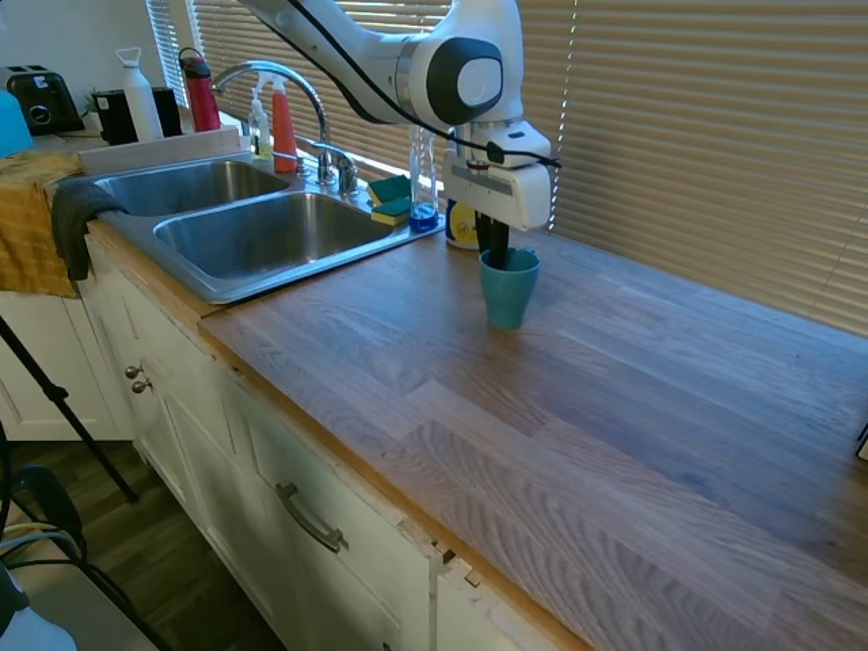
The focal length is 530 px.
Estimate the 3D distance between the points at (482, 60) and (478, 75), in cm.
1.5
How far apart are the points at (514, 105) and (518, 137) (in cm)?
4.0
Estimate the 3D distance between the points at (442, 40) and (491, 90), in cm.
7.3
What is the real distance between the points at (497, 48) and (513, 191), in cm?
15.7
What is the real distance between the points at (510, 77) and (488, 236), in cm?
20.4
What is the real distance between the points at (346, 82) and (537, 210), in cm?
26.1
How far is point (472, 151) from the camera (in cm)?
64.3
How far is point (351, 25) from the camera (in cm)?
56.6
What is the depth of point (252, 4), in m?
0.426
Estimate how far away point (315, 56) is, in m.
0.549
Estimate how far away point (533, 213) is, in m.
0.627
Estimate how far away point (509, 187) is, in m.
0.644
